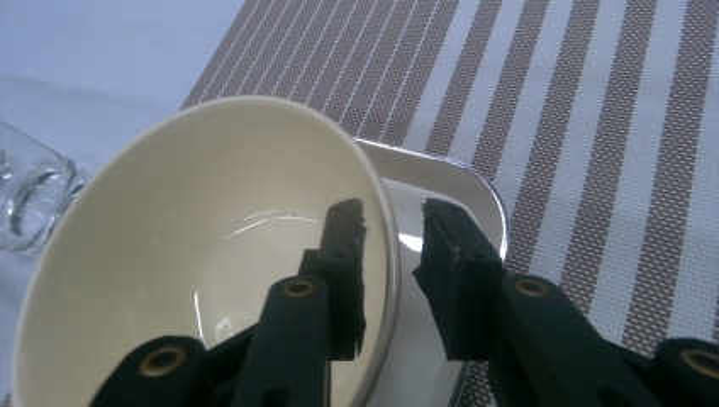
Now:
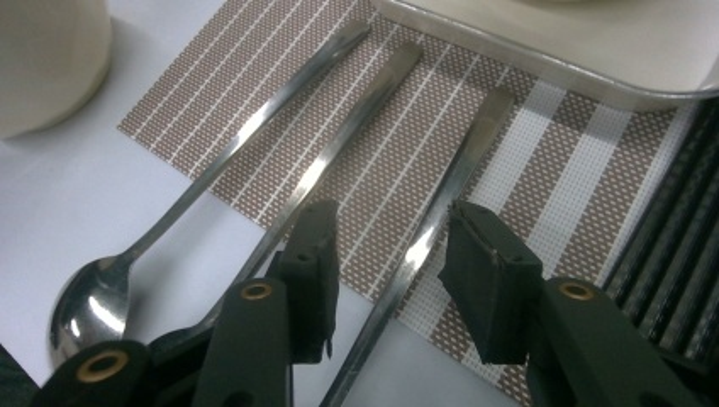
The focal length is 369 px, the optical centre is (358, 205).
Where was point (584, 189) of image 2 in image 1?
out of view
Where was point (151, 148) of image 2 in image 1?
out of view
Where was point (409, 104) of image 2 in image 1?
out of view
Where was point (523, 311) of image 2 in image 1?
on the gripper
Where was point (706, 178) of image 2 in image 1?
out of view
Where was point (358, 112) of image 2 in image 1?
out of view
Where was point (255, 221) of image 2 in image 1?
out of view
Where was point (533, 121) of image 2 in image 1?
out of view
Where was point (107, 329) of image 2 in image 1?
out of view
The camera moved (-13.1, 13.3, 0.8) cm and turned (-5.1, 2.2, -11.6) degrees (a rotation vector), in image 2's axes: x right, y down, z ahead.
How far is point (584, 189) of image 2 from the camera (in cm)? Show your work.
Match in image 1: out of view, so can't triangulate
Estimated depth: about 12.2 cm
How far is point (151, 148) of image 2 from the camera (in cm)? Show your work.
Match in image 1: out of view, so can't triangulate
Estimated depth: about 16.0 cm
